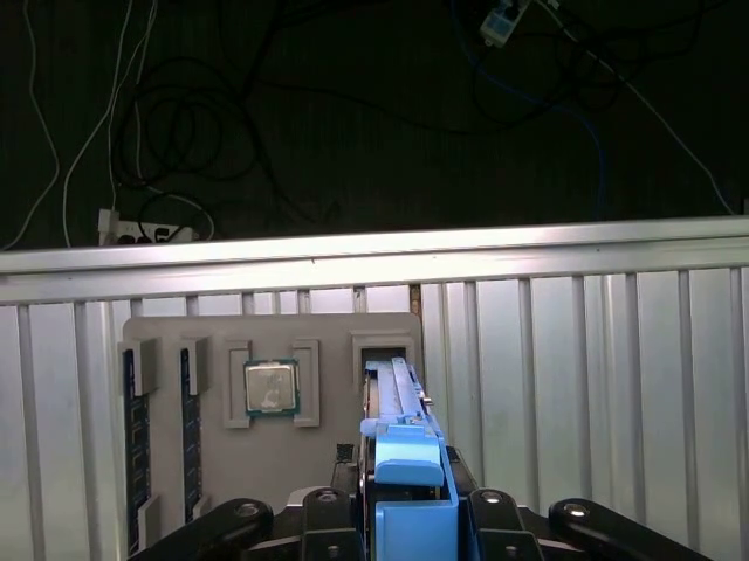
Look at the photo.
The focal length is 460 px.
In reality, the processor chip at (x=272, y=386) is 0.034 m wide.
From where the picture was taken, the processor chip at (x=272, y=386) is about 0.311 m away.
